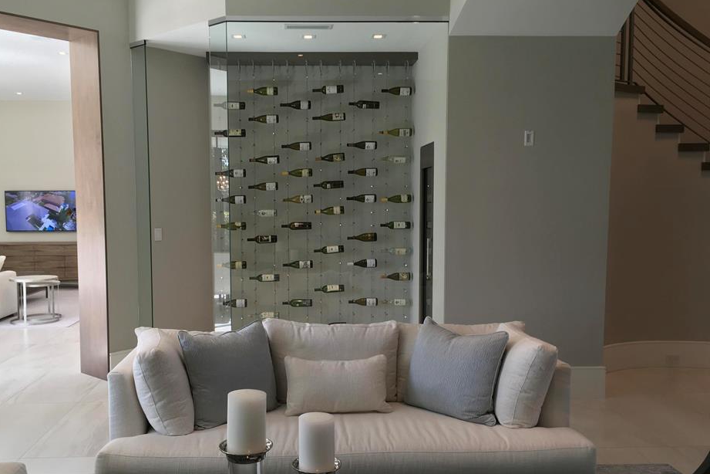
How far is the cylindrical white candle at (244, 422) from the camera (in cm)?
176.8
